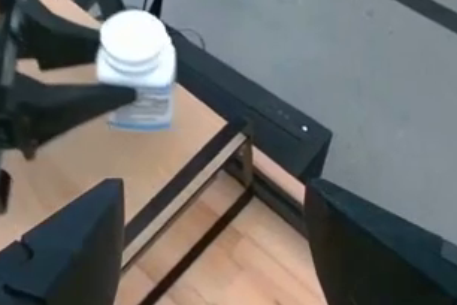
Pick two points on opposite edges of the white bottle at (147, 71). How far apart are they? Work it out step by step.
Real size: about 4.9 cm
Edges: (97, 71), (175, 71)
Size in pixels = 175 - 97 = 78 px
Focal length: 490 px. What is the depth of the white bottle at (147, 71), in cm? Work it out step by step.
Depth = focal length * real size / size in pixels = 490 * 4.9 / 78 = 30.8 cm
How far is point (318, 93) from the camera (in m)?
1.474
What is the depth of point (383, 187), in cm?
131.8
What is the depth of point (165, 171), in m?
0.374
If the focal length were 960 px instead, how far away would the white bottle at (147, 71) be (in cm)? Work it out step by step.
Depth = focal length * real size / size in pixels = 960 * 4.9 / 78 = 60.3 cm
